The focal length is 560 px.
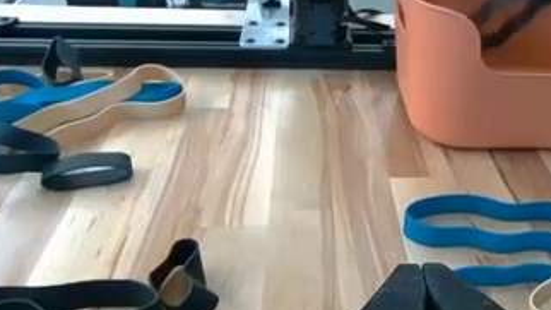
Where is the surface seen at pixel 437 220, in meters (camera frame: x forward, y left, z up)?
(0.366, -0.110, -0.044)

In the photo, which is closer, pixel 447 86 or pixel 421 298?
pixel 421 298

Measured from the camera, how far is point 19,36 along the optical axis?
2.144 ft

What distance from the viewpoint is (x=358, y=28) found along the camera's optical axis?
627 mm

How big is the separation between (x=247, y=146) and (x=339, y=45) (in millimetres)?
190

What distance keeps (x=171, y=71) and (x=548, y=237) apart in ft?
1.324

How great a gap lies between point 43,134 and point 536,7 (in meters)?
0.411

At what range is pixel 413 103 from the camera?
1.490ft

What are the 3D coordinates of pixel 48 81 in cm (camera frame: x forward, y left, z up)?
(53.7, 19.6, 6.3)

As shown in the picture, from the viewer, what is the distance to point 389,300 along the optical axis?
0.084m

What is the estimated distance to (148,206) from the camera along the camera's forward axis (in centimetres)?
39.9

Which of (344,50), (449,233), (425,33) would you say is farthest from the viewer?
(344,50)

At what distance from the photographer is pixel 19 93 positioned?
521 millimetres

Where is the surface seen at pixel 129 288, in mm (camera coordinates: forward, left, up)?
(310, 77, -72)

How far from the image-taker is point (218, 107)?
0.525 metres

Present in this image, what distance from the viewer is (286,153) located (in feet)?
1.476

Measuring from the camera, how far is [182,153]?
456 mm

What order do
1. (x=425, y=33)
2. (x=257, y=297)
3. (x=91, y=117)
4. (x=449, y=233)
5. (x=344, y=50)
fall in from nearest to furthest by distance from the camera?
1. (x=257, y=297)
2. (x=449, y=233)
3. (x=425, y=33)
4. (x=91, y=117)
5. (x=344, y=50)

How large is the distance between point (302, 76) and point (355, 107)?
8.5 cm

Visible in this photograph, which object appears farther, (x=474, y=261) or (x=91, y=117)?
(x=91, y=117)

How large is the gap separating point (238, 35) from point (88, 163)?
27.2cm

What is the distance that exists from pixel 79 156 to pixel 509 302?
12.45 inches
